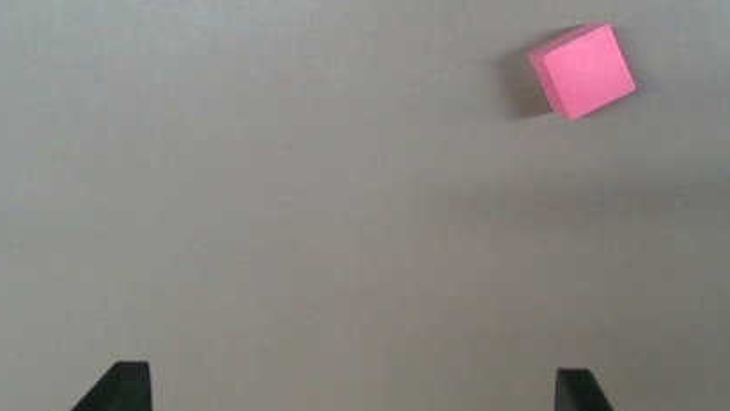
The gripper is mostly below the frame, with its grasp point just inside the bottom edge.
Question: What forward advance puts the fingertips level with the red foam cube at (582, 69)?
1. 39.8cm
2. 77.1cm
3. 20.6cm
Answer: 1

Question: To aim at the red foam cube at (582, 69), where should the TCP go, across and up or down?
1. 15.8cm to the right; 9.0cm up
2. 15.8cm to the left; 9.0cm up
3. 15.8cm to the right; 9.0cm down
4. 15.8cm to the left; 9.0cm down
Answer: 1

